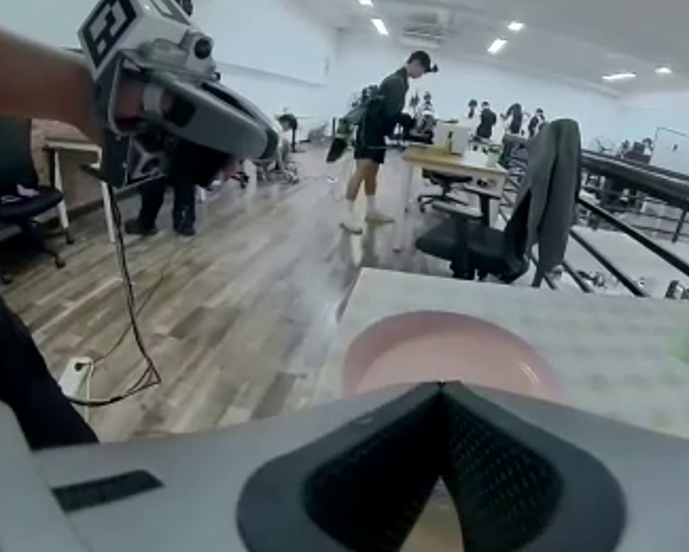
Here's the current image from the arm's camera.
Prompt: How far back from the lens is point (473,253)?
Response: 145.2 cm

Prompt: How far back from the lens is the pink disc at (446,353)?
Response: 42.3 cm

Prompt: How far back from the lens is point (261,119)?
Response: 24.8 cm

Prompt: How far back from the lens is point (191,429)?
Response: 117.0 cm

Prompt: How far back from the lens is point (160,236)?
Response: 263.8 cm

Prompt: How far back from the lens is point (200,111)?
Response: 21.4 cm

